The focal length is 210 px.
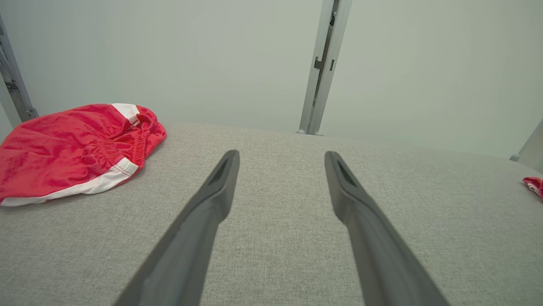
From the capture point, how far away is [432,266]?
22.1 cm

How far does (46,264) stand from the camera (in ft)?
0.602

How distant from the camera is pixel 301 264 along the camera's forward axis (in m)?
0.212

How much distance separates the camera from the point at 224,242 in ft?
0.726

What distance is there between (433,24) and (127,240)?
35.36 inches

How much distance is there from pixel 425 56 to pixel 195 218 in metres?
0.861

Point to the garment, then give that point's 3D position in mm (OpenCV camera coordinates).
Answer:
(68, 148), at (-292, -6, 297)

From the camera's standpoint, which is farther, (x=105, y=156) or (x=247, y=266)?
(x=105, y=156)

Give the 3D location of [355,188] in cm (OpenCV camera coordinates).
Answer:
(3.2, 1.3, 8.0)

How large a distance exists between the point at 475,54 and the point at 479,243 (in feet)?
2.408

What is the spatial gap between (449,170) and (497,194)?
8.1 centimetres

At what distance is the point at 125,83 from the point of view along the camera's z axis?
0.691m

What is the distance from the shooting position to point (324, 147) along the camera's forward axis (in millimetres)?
425

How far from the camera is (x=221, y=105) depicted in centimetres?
73.9

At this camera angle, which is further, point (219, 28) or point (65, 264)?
point (219, 28)

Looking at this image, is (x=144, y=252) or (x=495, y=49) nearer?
(x=144, y=252)

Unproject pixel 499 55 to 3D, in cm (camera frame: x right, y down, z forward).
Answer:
(77.2, -32.9, 66.2)

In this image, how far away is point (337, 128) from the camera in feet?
2.626
